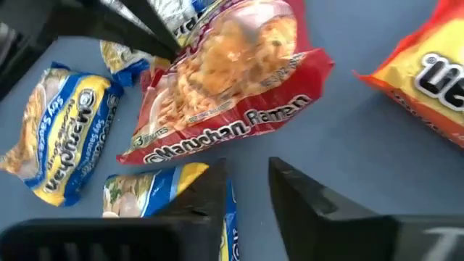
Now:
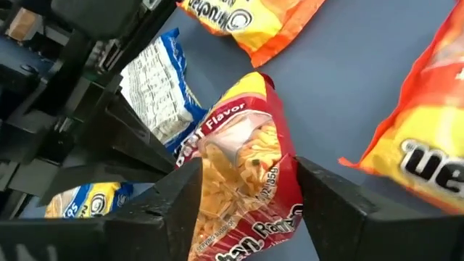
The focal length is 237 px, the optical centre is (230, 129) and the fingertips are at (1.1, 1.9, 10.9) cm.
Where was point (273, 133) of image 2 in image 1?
[294, 26]
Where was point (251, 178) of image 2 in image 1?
[269, 58]
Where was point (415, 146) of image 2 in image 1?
[436, 61]
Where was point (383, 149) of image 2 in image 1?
[402, 62]
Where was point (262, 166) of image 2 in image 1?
[281, 50]
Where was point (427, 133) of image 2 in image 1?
[453, 47]
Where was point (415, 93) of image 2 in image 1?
[452, 7]
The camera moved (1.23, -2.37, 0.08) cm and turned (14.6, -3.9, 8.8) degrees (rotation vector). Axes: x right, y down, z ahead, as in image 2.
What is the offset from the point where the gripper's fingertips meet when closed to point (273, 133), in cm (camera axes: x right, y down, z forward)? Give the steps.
Same point in image 1: (294, 26)
Lens distortion: small
Corrected for the turn = (294, 26) rotated by (-14.6, 3.9, -8.8) degrees = (295, 82)
Disparity in y = 82 - 133 = -51 px
Pixels from centre = 82 - 129 = -47 px
Depth = (focal length × move down - pixels from centre × move ahead) / disparity = (237 × (-2.37) - (-47) × 0.08) / (-51) = (-561.69 - (-3.76)) / (-51) = -557.93 / (-51) = 10.9 cm
Right of the camera = (x - centre x) × depth / focal length = (273 - 230) × 10.9 / 237 = 2.0 cm
Down from the camera = (y - centre y) × depth / focal length = (133 - 129) × 10.9 / 237 = 0.2 cm
From the fingertips = (right, down, depth) - fingertips = (2.0, 0.2, 10.9) - (1.1, 1.9, 10.9) = (0.9, -1.7, 0.0) cm
Between the fingers? maybe
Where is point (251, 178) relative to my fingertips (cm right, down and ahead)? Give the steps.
Same point in image 1: (269, 58)
Lens distortion: small
Corrected for the turn = (269, 58) rotated by (-14.6, 3.9, -8.8) degrees = (277, 114)
Disparity in y = 114 - 178 = -64 px
Pixels from centre = 114 - 129 = -15 px
Depth = (focal length × move down - pixels from centre × move ahead) / disparity = (237 × (-2.37) - (-15) × 0.08) / (-64) = (-561.69 - (-1.2)) / (-64) = -560.49 / (-64) = 8.8 cm
Right of the camera = (x - centre x) × depth / focal length = (251 - 230) × 8.8 / 237 = 0.8 cm
Down from the camera = (y - centre y) × depth / focal length = (178 - 129) × 8.8 / 237 = 1.8 cm
From the fingertips = (right, down, depth) - fingertips = (0.8, 1.8, 8.8) - (1.1, 1.9, 10.9) = (-0.3, -0.1, -2.1) cm
Between the fingers? yes
